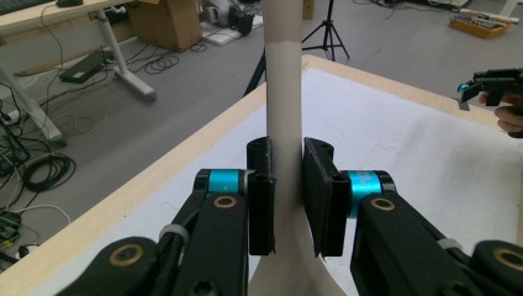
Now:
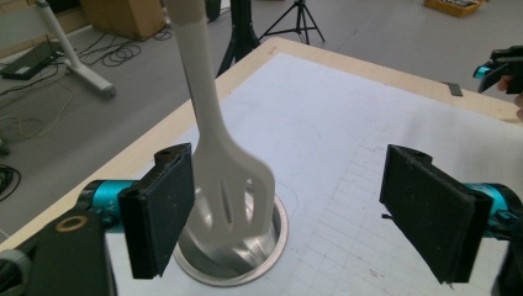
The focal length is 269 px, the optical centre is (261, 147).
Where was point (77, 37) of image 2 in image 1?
[123, 47]
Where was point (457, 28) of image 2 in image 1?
[482, 50]
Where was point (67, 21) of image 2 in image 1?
[116, 33]
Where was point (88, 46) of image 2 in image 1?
[132, 55]
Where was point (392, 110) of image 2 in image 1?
[405, 118]
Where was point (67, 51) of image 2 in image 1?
[118, 59]
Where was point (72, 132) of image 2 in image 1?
[118, 130]
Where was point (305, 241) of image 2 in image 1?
hidden
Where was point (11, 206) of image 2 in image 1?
[68, 190]
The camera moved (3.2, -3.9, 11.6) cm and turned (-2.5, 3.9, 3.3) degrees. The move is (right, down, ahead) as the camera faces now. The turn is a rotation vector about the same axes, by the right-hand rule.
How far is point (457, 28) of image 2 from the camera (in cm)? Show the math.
Match in image 1: (482, 50)
Lens distortion: small
With the camera's turn undone = (482, 50) rotated by (2.5, -3.9, -3.3) degrees = (450, 30)
Parallax in x = 450 - 457 = -7 px, too small to triangulate
Depth ≈ 216.8 cm
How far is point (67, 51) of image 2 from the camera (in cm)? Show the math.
Match in image 1: (118, 59)
Lens distortion: small
With the camera's turn undone = (118, 59) rotated by (2.5, -3.9, -3.3) degrees = (86, 51)
Parallax in x = 86 - 67 = 19 px
Pixels from centre = 86 - 261 = -175 px
Depth = (focal length × move right - pixels from centre × move ahead) / parallax = (269 × 3.2 - (-175) × 11.6) / 19 = (860.8 - (-2030)) / 19 = 2890.8 / 19 = 152.1 cm
